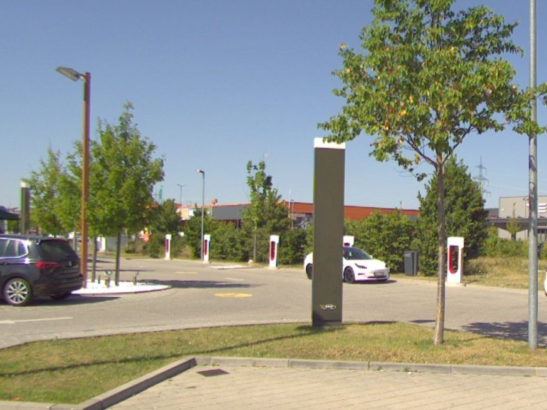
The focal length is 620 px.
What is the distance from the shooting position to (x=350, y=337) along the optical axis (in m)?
9.27

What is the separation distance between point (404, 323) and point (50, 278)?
828 centimetres

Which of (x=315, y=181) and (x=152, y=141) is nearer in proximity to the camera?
(x=315, y=181)

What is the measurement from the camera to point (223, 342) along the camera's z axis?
9.09 meters

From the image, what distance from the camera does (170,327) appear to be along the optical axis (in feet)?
36.5

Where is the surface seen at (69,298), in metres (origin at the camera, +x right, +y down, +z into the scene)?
(-5.04, 2.29, 16.63)

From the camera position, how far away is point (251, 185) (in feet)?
124

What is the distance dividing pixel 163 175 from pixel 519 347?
45.7ft

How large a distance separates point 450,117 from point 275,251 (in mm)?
26461

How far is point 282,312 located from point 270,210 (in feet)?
118

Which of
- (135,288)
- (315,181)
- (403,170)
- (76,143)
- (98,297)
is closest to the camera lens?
(403,170)

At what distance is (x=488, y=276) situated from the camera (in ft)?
84.1

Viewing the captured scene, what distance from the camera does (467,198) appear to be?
97.5 feet

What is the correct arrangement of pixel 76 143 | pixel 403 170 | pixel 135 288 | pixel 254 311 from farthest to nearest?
1. pixel 76 143
2. pixel 135 288
3. pixel 254 311
4. pixel 403 170

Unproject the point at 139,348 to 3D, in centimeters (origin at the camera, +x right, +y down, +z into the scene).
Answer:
(-175, 184, 856)

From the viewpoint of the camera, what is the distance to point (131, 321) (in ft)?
39.1

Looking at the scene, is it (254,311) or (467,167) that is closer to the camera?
(254,311)

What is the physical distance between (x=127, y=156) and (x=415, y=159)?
11.9 m

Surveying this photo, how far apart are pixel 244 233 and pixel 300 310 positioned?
30.6m

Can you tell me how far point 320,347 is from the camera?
8265 mm

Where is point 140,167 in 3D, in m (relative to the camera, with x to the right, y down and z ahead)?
(-3.70, -1.00, 18.70)

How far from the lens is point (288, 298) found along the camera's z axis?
16431 millimetres

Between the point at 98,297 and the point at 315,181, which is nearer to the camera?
the point at 315,181
